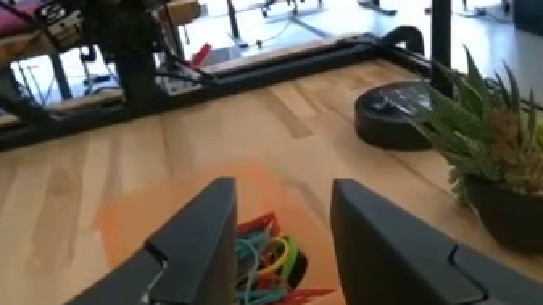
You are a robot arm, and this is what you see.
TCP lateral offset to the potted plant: Right by 17.5 cm.
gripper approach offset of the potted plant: 20.1 cm.
